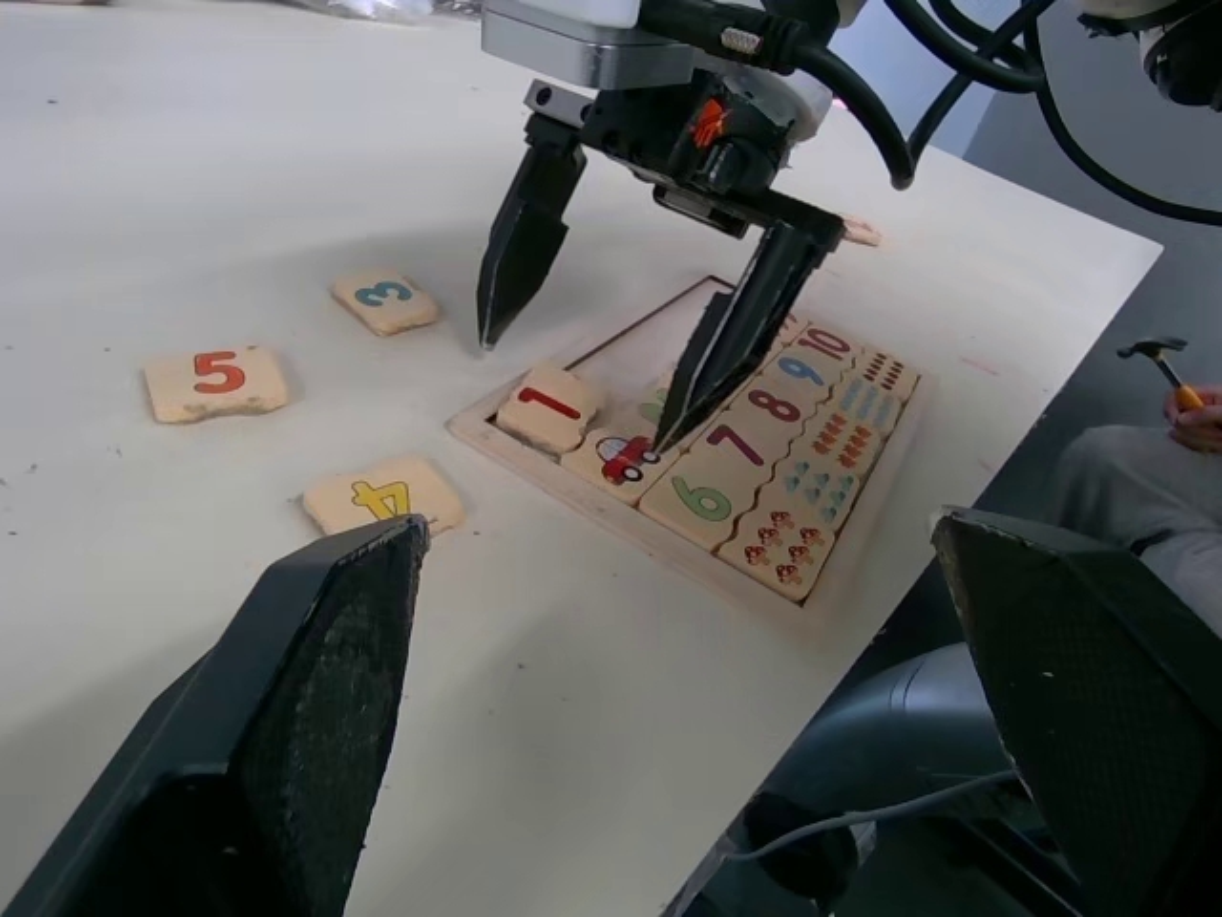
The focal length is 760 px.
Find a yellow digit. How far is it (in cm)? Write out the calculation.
Pixel: (388, 495)
Edges: (353, 498), (408, 501)
Apparent span = sqrt((408 - 353)**2 + (501 - 498)**2) = 55 px
Physical span ~ 1.5 cm
Depth = focal length * physical span / apparent span = 760 * 1.5 / 55 = 20.7 cm
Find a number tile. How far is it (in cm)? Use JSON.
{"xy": [197, 386], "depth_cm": 22.3}
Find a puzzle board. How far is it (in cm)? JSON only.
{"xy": [766, 505], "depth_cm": 24.6}
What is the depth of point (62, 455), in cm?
19.4
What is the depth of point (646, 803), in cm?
16.2
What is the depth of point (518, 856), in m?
0.146
